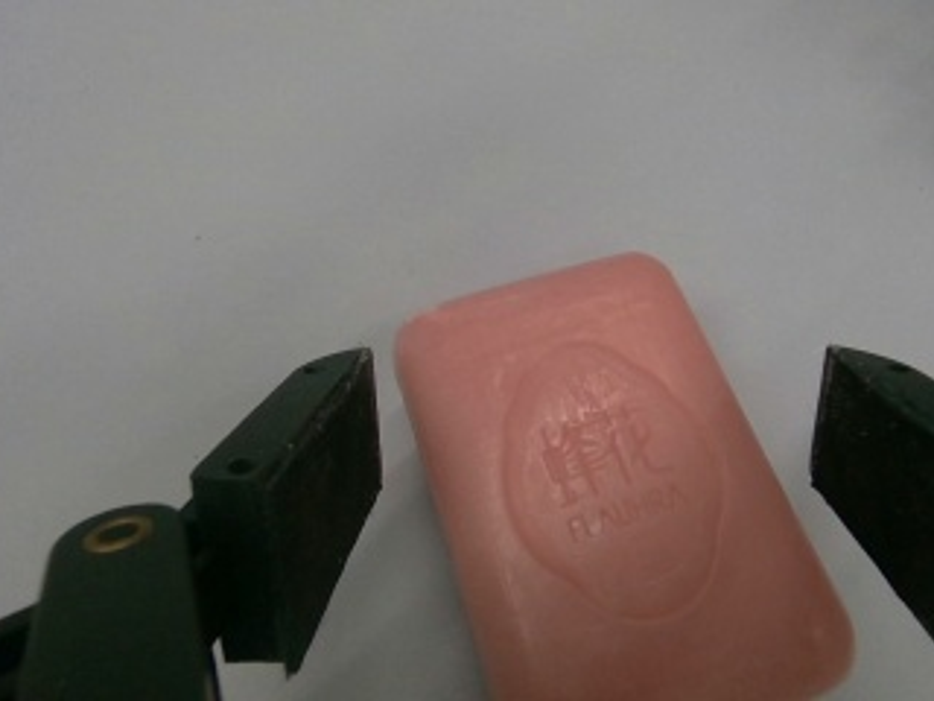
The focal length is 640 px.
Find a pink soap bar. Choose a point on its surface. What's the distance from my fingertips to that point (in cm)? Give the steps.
Where the fingertips would meet: at (585, 392), depth ≈ 11.4 cm
Pink soap bar: at (649, 591), depth ≈ 8.9 cm
Ahead = object depth - fingertip depth = 8.9 - 11.4 = -2.5 cm
Right of the fingertips ≈ 0.7 cm
Down from the fingertips ≈ 2.6 cm
Straight-line distance = sqrt(ahead^2 + right^2 + down^2) = sqrt((-2.5)^2 + 0.7^2 + 2.6^2) = 3.7 cm
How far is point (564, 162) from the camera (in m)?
0.159
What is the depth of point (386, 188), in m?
0.154
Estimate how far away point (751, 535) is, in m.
0.093
